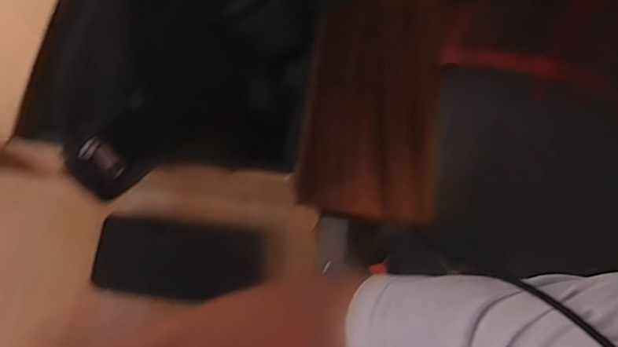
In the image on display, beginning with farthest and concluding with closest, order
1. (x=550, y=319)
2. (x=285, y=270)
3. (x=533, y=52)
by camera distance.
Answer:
(x=533, y=52)
(x=285, y=270)
(x=550, y=319)

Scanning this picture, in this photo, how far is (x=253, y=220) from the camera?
486mm

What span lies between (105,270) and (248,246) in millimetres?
153

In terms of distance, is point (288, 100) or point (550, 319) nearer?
point (550, 319)

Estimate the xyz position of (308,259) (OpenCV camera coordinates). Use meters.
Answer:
(0.000, 0.080, 0.461)

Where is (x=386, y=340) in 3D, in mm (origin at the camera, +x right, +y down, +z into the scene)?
(56, 122, 362)

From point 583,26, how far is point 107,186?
1.150 m

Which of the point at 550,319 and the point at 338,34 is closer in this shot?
the point at 550,319

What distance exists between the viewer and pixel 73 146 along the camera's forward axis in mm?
399

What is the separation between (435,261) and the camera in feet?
3.819

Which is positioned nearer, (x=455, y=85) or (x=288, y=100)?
(x=288, y=100)

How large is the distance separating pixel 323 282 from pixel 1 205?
1.162ft

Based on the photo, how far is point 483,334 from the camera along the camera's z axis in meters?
0.335

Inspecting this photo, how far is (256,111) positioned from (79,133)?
0.481 feet

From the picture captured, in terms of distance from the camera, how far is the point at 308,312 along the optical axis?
0.424 m

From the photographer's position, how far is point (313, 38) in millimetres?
490

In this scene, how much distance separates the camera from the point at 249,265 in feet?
1.849

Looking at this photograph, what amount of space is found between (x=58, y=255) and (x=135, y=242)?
0.092m

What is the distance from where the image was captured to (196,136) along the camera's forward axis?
431 millimetres

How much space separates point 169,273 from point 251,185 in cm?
13.3

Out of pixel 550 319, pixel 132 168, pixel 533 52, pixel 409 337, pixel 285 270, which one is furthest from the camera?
pixel 533 52

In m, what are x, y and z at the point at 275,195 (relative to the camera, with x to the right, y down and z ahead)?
(-0.032, 0.021, 0.484)

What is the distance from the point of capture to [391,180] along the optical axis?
515 millimetres
